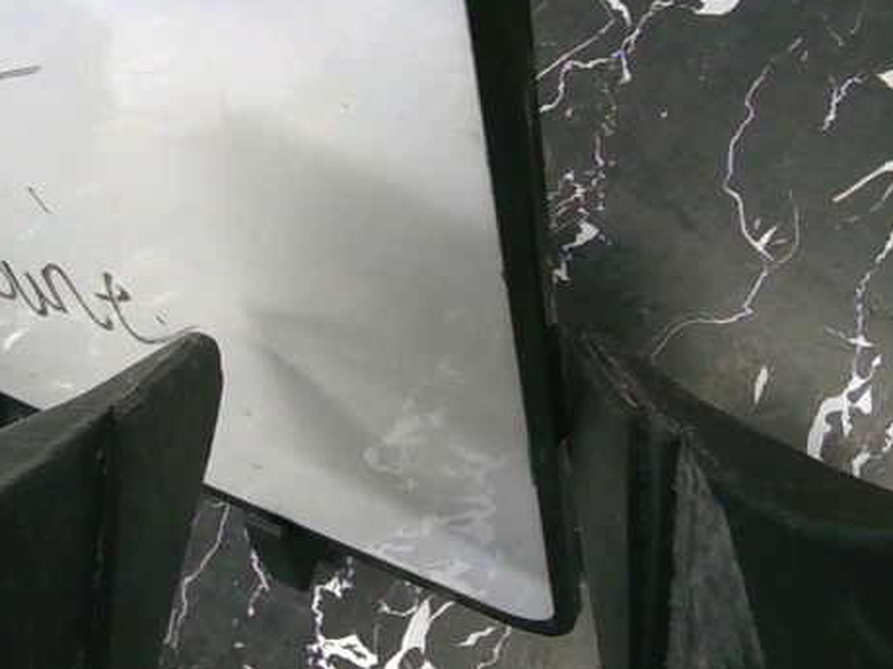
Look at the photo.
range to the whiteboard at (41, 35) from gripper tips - 79 mm
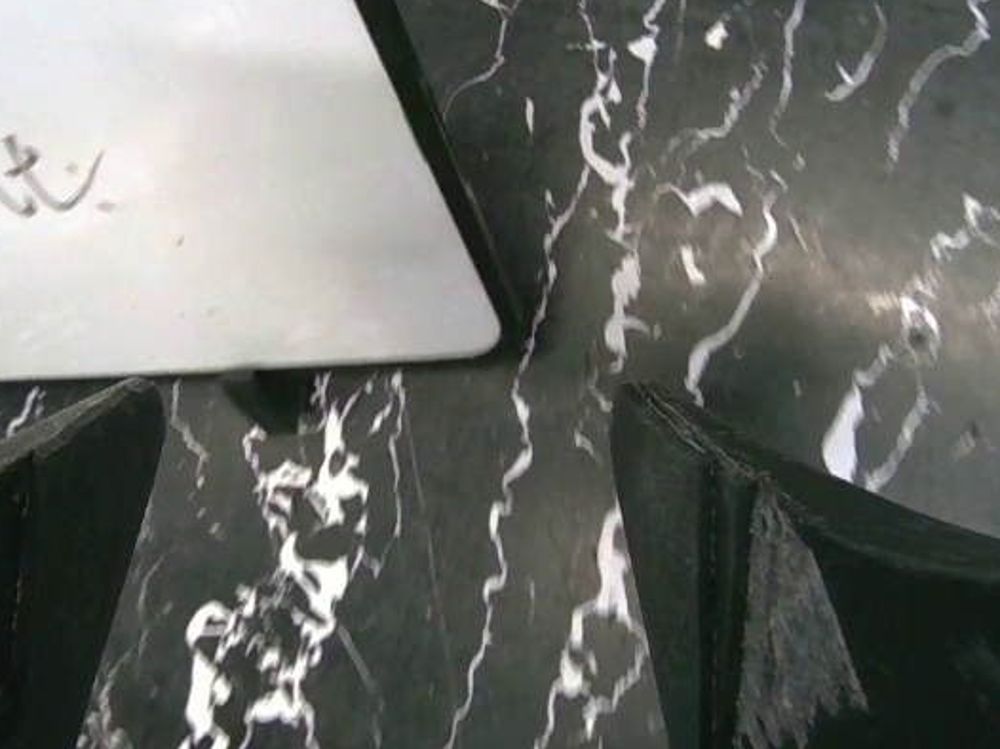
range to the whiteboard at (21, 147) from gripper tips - 112 mm
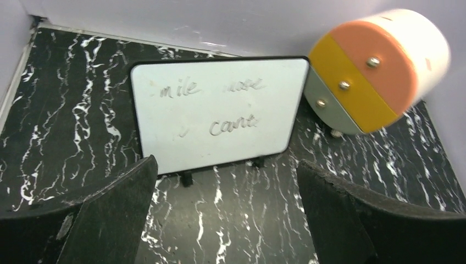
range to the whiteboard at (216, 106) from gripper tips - 251 mm
